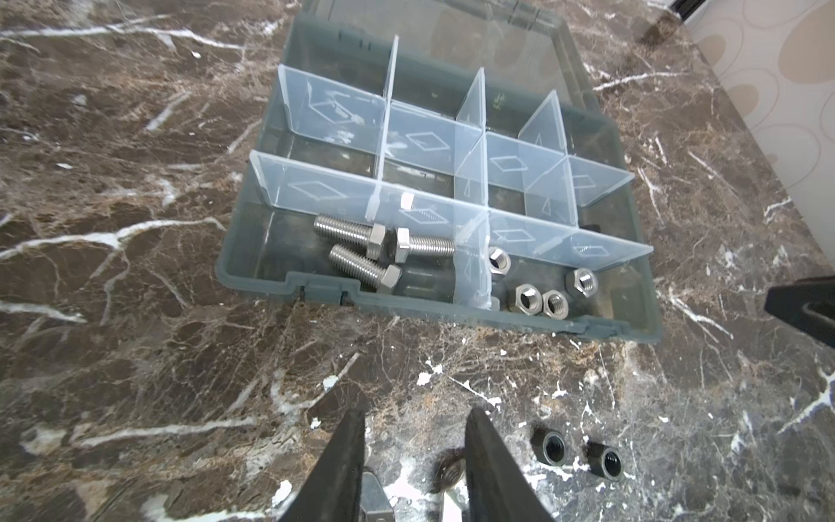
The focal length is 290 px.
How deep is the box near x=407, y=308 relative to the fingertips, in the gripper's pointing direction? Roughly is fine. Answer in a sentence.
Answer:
Along the gripper's pointing direction, the box near x=407, y=308 lies ahead of the fingertips by 8cm.
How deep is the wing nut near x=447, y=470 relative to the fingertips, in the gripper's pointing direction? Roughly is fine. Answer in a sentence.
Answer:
Along the gripper's pointing direction, the wing nut near x=447, y=470 lies ahead of the fingertips by 5cm.
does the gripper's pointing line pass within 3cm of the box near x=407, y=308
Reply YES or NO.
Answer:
YES
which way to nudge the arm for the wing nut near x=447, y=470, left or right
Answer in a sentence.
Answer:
From the hand's current position, the wing nut near x=447, y=470 is to the right.
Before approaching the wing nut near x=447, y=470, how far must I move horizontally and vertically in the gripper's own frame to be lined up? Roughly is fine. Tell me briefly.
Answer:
Move 2cm right and 11cm down.
